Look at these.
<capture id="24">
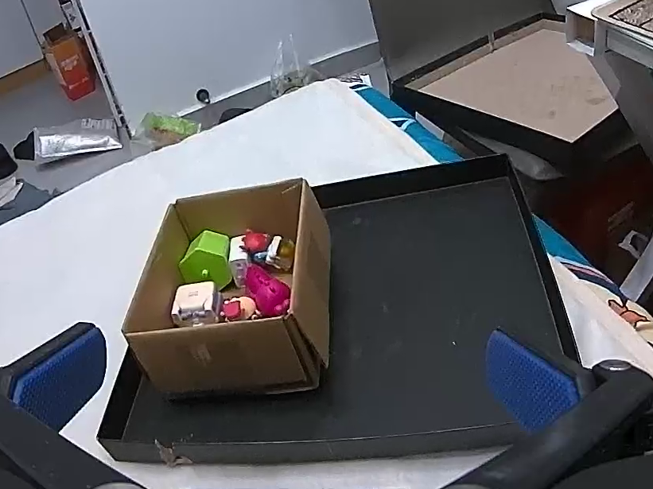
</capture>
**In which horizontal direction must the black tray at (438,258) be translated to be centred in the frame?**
left

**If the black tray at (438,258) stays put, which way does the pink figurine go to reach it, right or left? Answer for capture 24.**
right

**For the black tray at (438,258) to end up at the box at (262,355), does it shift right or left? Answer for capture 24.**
left

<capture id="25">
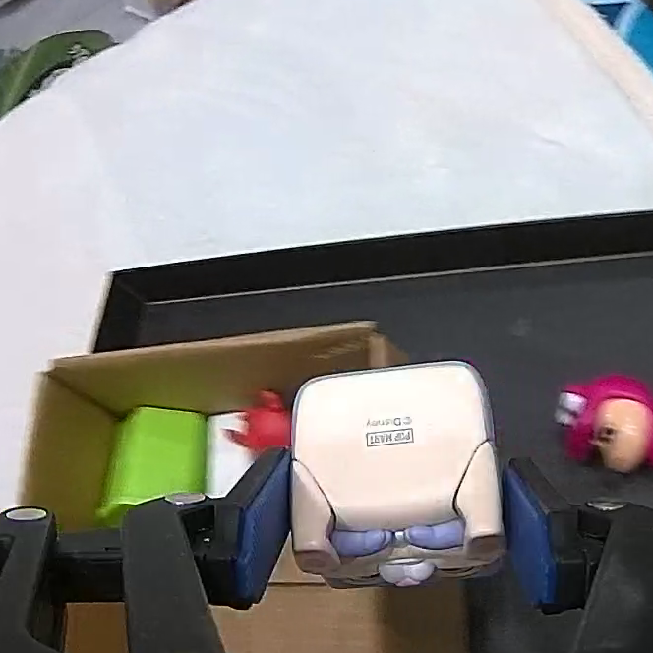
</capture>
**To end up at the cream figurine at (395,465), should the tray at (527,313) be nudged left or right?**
left

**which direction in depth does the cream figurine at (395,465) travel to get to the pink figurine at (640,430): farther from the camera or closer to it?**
farther

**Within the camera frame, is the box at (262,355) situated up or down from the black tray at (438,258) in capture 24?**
down

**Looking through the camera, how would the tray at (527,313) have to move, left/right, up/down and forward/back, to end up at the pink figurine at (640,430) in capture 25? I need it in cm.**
3.5 right; 4.6 down; 7.0 back

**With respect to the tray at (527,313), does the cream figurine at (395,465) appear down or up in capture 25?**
down

